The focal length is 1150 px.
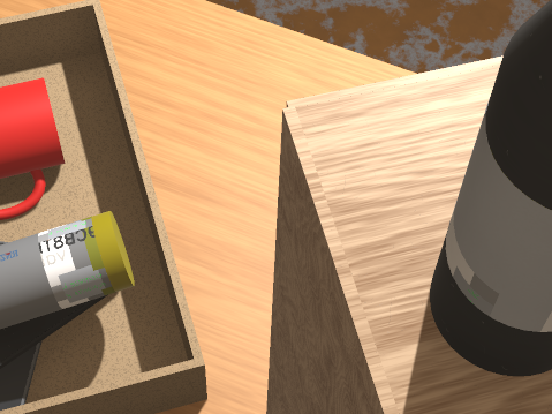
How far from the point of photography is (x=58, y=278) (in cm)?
88.6

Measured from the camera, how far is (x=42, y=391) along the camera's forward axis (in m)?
0.952

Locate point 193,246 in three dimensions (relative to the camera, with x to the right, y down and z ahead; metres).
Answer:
(-0.074, 0.035, 1.028)

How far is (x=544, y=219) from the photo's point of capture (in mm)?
327

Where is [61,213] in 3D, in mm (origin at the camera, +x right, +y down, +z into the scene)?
(-193, 6, 1037)

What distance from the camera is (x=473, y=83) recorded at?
19.12 inches

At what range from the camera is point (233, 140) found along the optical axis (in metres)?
1.085

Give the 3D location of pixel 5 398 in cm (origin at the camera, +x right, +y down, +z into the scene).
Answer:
(-22.1, 15.6, 94.0)

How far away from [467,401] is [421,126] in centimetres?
11.9

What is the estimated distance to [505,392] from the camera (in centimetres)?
41.7

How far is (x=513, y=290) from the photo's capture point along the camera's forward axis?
36.6 centimetres

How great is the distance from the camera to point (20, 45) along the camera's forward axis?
1.084m

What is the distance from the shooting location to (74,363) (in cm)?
96.5
